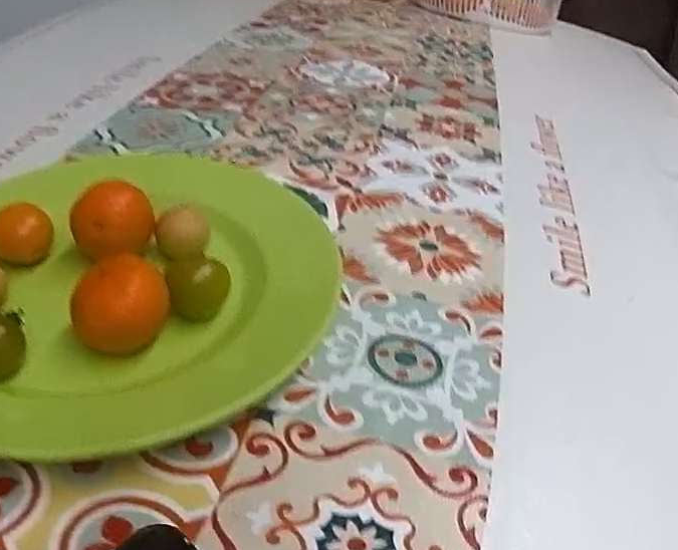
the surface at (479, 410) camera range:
24.4 cm
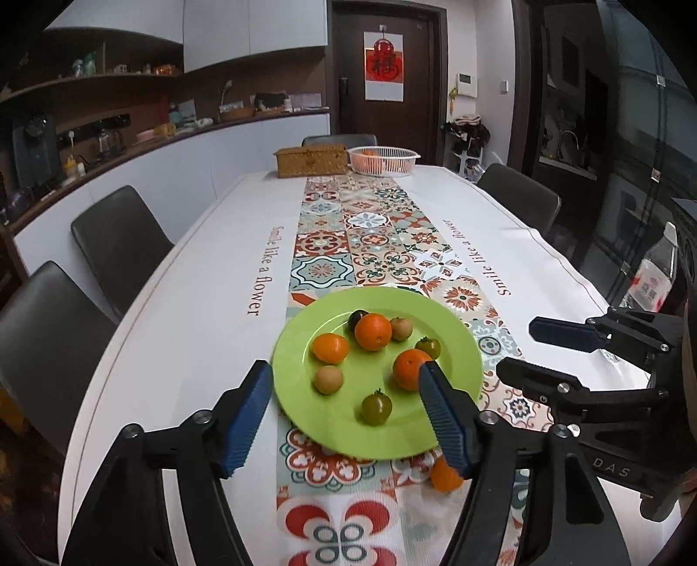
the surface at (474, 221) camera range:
57.7 cm
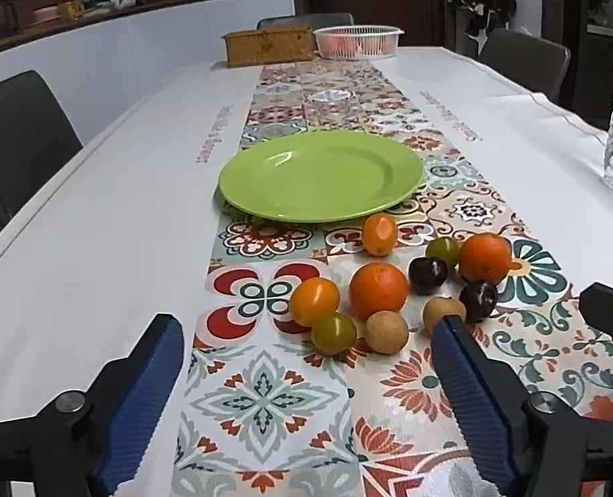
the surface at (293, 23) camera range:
132.7 cm
